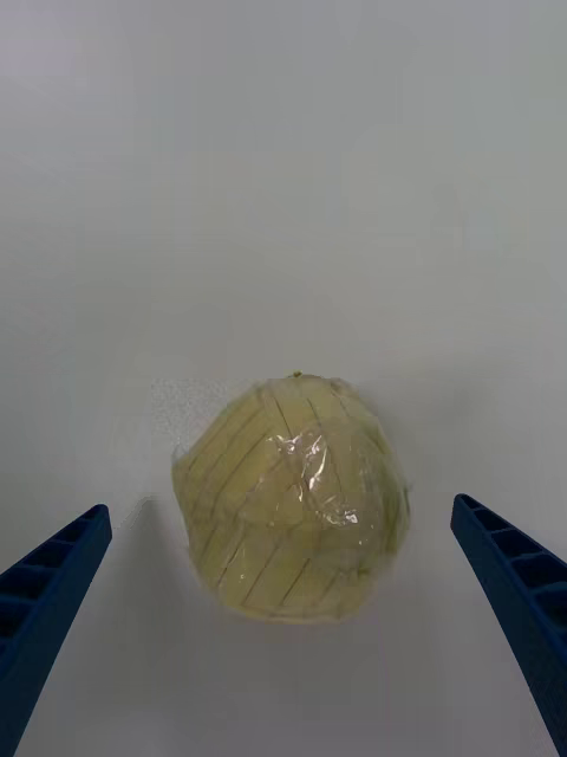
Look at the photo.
is the trash over 9 centimeters wide
A. No
B. Yes

A. No

Need depth of the trash from the camera.
A. 20.4 centimeters
B. 10.7 centimeters

B. 10.7 centimeters

